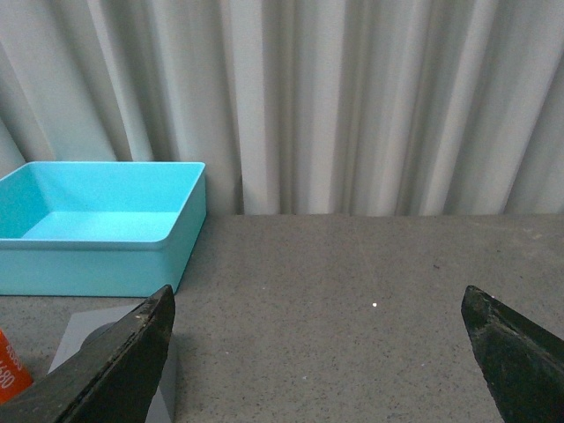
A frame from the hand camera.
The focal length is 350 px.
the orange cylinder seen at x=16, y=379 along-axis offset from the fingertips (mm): 133
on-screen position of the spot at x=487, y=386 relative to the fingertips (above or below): below
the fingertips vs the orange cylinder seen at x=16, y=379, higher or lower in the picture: higher
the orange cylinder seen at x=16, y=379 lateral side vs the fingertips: left
